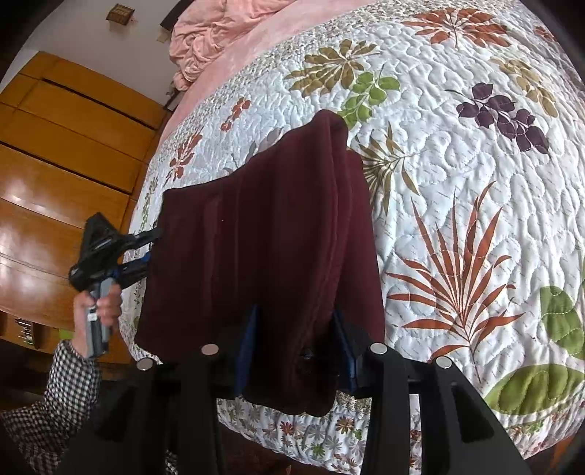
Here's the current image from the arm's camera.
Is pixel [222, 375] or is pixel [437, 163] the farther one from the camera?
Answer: pixel [437, 163]
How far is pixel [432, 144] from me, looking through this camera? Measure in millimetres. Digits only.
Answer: 138
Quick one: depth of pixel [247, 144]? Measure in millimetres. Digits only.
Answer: 290
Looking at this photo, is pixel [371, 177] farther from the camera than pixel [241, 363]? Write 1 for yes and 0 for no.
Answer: 1
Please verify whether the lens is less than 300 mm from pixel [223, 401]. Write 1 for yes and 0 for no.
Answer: 1
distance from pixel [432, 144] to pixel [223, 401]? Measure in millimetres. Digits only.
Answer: 310
